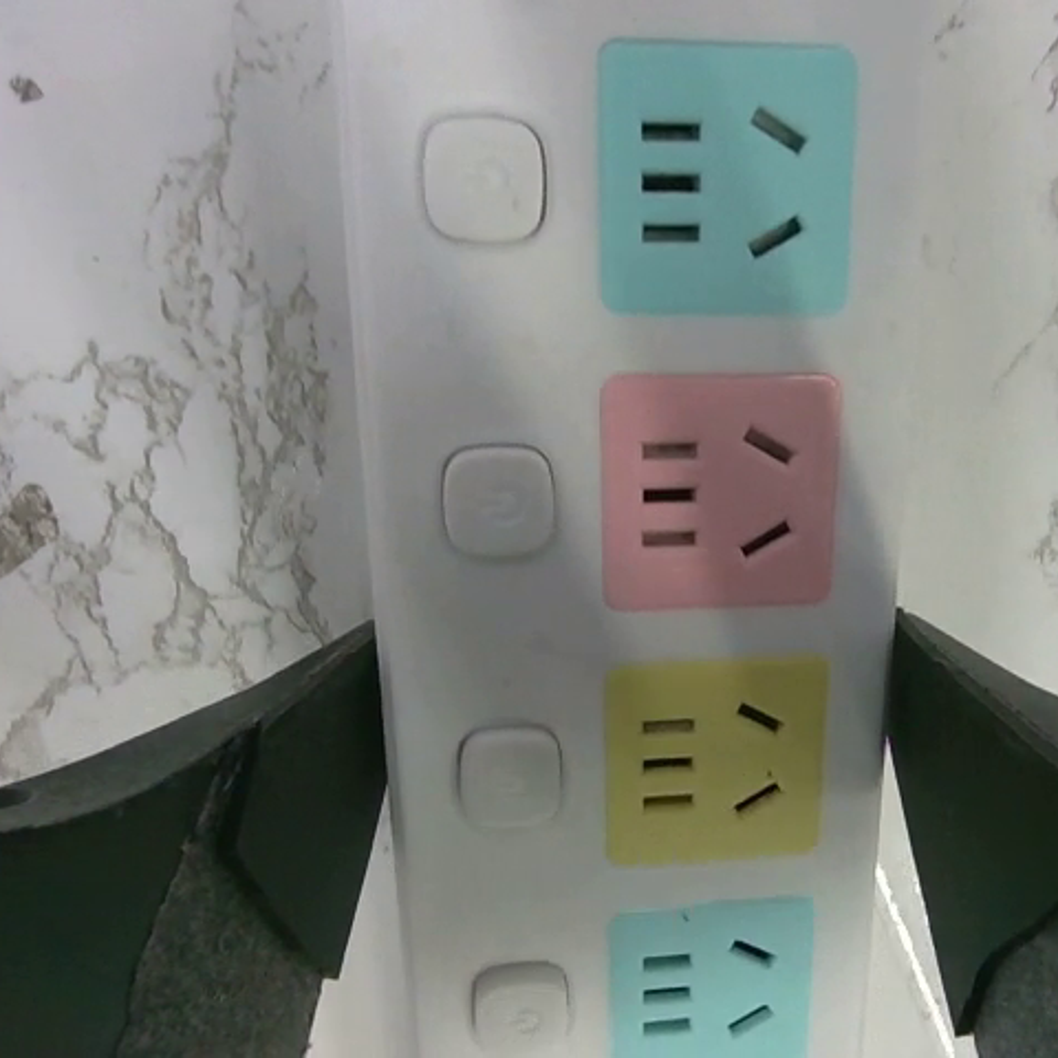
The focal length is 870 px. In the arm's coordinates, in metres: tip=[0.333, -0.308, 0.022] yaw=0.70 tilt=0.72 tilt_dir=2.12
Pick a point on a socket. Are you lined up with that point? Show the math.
Socket: at (713, 739)
Where the gripper would land, going straight down: (640, 640)
Error right in the image ≈ 0.008 m
Error up in the image ≈ -0.008 m
Image right, in the arm's axes = (cos(yaw), sin(yaw)) = (cos(0.70), sin(0.70)) = (0.765, 0.644)
Image up, in the arm's axes = (-sin(yaw), cos(yaw)) = (-0.644, 0.765)
Move = error right · image right + error up · image up = 0.008 · (0.765, 0.644) + (-0.008) · (-0.644, 0.765) = (0.011, -0.001) m
Goal = tip + move = (0.333, -0.308) + (0.011, -0.001) = (0.344, -0.309) m
Length of the move = √(0.011² + (-0.001)²) = 0.011 m
Lined up (within 0.02 m)? 0.011 < 0.02, so yes
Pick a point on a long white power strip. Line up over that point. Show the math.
Long white power strip: at (629, 232)
Where the gripper would land, going straight down: (640, 640)
Error right in the image ≈ -0.005 m
Error up in the image ≈ 0.063 m
Image right, in the arm's axes = (cos(yaw), sin(yaw)) = (cos(0.70), sin(0.70)) = (0.765, 0.644)
Image up, in the arm's axes = (-sin(yaw), cos(yaw)) = (-0.644, 0.765)
Move = error right · image right + error up · image up = -0.005 · (0.765, 0.644) + 0.063 · (-0.644, 0.765) = (-0.044, 0.045) m
Goal = tip + move = (0.333, -0.308) + (-0.044, 0.045) = (0.289, -0.263) m
Length of the move = √((-0.044)² + 0.045²) = 0.063 m
Lined up already (within 0.02 m)? 0.063 ≥ 0.02, so no
